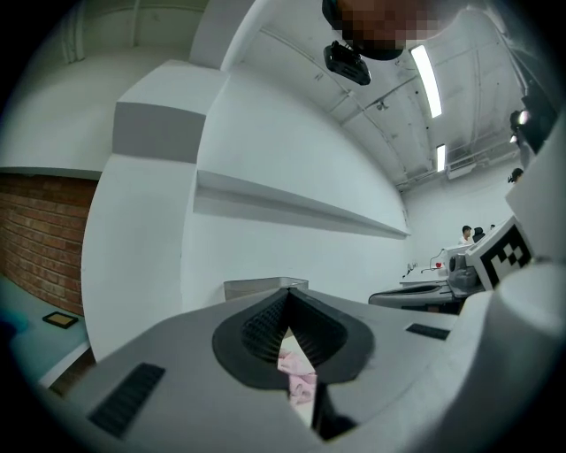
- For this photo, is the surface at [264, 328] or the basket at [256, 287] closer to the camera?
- The surface at [264, 328]
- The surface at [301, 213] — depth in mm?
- Around 983 mm
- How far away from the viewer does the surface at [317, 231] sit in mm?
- Around 1038 mm
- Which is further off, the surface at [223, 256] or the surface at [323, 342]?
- The surface at [223, 256]
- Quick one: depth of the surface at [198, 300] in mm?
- Around 499 mm
